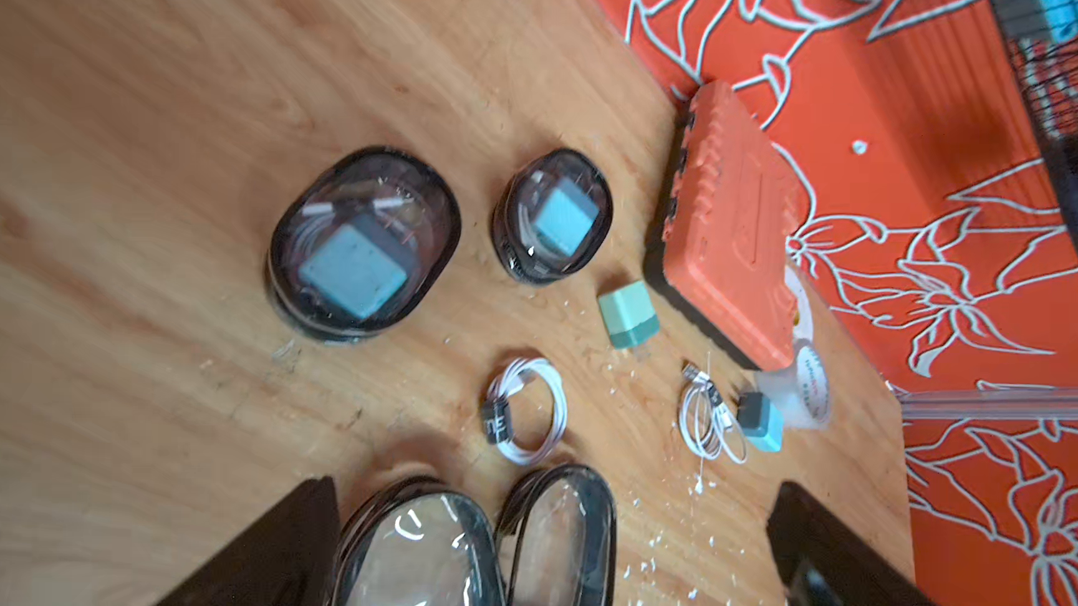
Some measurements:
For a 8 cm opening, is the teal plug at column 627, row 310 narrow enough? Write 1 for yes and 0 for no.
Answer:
1
